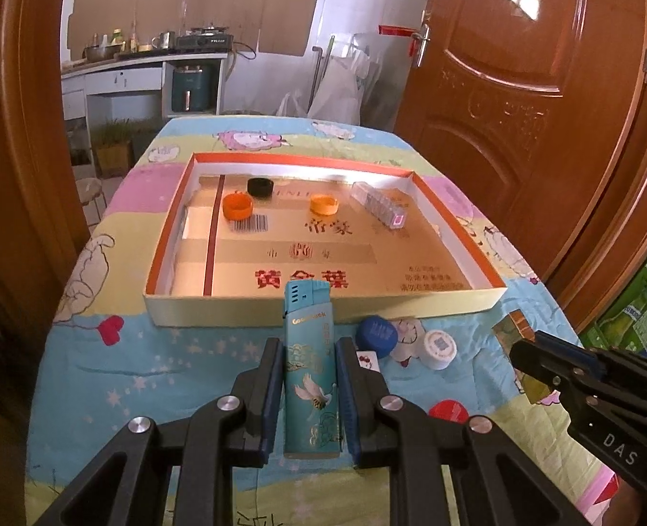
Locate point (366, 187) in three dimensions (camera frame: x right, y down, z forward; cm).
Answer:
(5.2, -9.1, 34.7)

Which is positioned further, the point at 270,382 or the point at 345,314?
the point at 345,314

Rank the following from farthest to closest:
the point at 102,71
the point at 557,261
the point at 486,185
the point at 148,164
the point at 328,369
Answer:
the point at 102,71 > the point at 486,185 > the point at 557,261 > the point at 148,164 > the point at 328,369

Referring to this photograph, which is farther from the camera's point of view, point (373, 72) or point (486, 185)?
point (373, 72)

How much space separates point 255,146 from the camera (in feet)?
1.460

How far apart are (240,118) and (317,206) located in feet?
1.300

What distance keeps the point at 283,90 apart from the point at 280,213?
6.250ft

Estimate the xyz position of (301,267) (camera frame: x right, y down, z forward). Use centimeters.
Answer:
(-1.8, 0.4, 24.9)

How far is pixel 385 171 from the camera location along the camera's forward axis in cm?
38.9

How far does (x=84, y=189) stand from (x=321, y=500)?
1.325m

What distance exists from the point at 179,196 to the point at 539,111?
750mm

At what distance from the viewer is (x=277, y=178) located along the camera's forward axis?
0.361 meters

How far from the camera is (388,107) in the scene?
148.6 cm

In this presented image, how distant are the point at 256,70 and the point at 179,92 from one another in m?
0.579

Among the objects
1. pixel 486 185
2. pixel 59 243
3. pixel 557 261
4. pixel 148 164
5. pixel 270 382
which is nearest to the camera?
pixel 270 382

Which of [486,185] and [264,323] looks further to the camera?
[486,185]

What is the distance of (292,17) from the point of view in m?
1.485

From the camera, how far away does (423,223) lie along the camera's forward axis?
350 mm

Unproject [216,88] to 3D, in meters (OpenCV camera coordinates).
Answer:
(-0.605, -1.016, 1.410)

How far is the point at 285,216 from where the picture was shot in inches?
11.50

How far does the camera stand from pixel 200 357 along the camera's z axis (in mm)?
170

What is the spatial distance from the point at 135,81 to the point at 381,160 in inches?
59.10

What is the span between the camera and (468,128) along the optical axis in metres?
0.729
